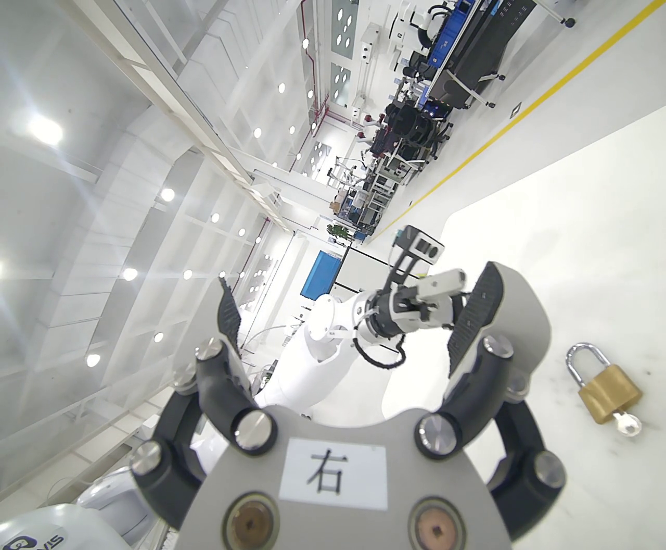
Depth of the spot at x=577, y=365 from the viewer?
Around 0.8 ft.
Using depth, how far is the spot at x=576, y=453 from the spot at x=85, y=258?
Around 13.1 ft.
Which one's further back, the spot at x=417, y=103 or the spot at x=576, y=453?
The spot at x=417, y=103.
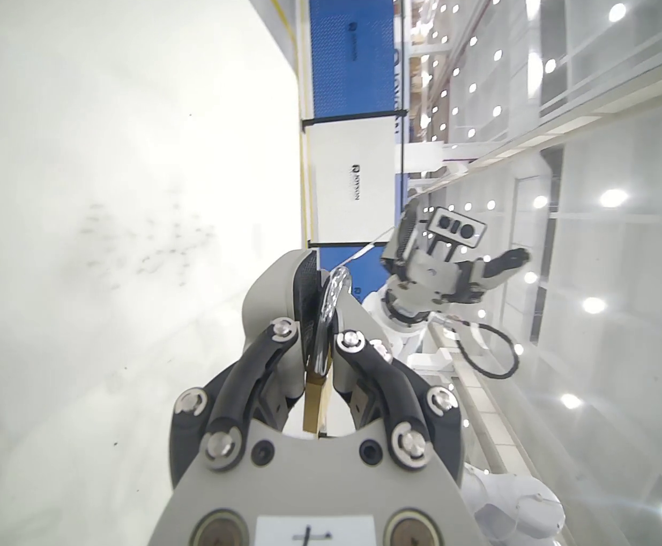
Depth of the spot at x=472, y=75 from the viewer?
Around 16.8 ft.
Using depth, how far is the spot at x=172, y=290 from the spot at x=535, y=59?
Around 19.8 ft.
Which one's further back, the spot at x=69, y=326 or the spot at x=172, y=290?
The spot at x=172, y=290.
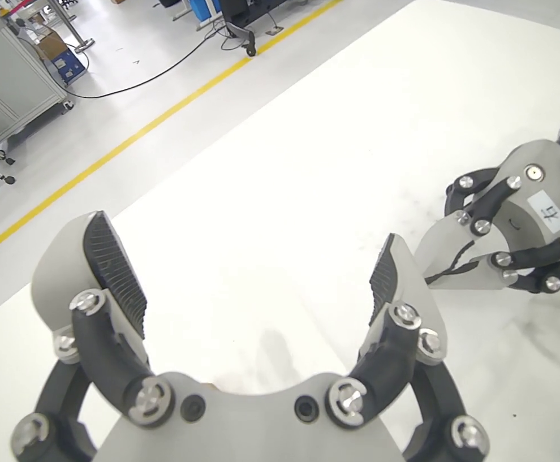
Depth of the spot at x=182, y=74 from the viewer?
Around 6.8 ft.
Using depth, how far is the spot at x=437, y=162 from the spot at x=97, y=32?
Around 16.5 ft.
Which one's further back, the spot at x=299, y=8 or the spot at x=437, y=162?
The spot at x=299, y=8.
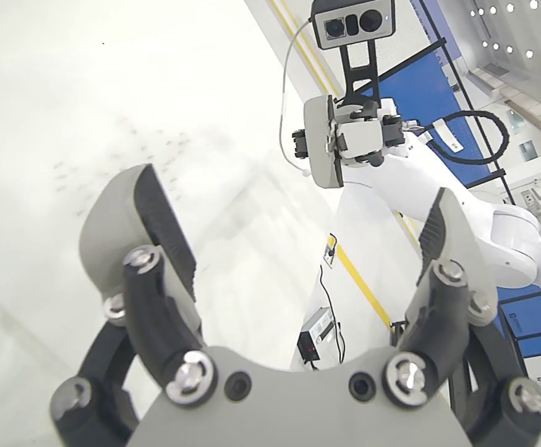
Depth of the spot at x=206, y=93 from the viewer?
Around 1.2 ft.
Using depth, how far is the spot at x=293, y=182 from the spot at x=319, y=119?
Around 1.1 ft.
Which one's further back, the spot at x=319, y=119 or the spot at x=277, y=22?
The spot at x=277, y=22.
